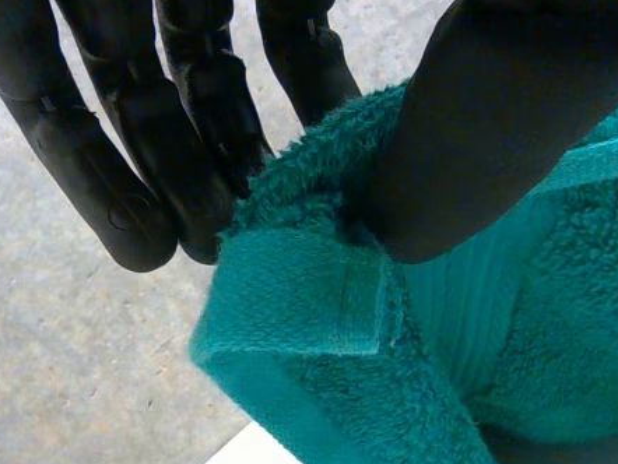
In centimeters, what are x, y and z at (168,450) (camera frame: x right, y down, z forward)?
(-16.4, 25.6, 61.6)

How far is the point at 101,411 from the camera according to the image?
1.950 feet

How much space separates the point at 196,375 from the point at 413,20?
0.61 meters

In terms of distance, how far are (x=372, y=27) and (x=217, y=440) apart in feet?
2.01

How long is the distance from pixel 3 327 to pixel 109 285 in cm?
12.1

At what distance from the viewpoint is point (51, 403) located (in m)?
0.58

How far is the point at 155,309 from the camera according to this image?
0.64 metres

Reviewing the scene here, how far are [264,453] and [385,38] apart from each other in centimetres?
60.5

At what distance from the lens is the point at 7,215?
588 mm

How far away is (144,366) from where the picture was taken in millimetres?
620

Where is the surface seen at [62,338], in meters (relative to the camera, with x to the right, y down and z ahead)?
(-0.276, 0.119, 0.591)

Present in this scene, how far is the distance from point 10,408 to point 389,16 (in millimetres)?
727

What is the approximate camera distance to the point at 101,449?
1.930 ft

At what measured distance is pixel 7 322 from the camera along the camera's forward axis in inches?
22.51

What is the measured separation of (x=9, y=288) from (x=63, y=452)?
0.626 ft

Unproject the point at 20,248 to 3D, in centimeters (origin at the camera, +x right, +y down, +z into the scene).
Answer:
(-32.1, 1.7, 58.8)

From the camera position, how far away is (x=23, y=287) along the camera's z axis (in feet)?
1.91

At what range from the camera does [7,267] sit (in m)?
0.58
